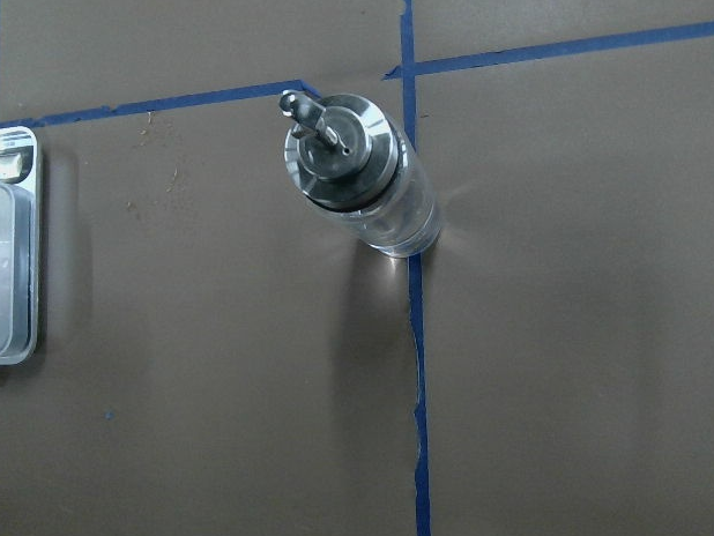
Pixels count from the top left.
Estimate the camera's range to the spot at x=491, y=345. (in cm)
37.8 cm
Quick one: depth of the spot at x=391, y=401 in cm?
39.1 cm
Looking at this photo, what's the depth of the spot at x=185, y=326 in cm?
43.4 cm
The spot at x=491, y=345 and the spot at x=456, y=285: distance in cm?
4.9 cm
